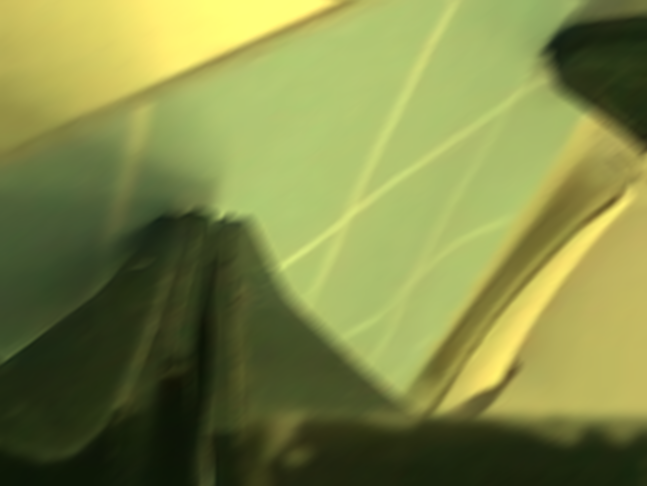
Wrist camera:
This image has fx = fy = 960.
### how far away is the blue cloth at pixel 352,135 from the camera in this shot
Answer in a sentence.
The blue cloth at pixel 352,135 sits 18.3 centimeters from the camera.

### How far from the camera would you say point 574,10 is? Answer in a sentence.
From where the picture was taken, point 574,10 is about 25.9 centimeters away.

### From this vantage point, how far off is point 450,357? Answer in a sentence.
Along the camera's viewing axis, point 450,357 is 53.6 centimeters out.

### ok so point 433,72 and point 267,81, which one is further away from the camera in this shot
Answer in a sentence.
Seen from the camera, of point 433,72 and point 267,81 the further one is point 433,72.

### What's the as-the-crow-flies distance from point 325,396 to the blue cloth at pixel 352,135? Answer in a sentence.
The blue cloth at pixel 352,135 lies at a distance from point 325,396 of about 10.8 centimeters.

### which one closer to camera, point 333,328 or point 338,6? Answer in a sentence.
Out of point 333,328 and point 338,6, closest to the camera is point 338,6.

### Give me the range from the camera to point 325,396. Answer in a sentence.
Point 325,396 sits 8.0 centimeters from the camera.

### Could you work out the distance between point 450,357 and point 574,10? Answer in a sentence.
A string stretched from point 450,357 to point 574,10 would measure 30.3 centimeters.

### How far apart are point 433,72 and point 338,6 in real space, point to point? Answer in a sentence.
Point 338,6 lies at a distance from point 433,72 of about 5.7 centimeters.

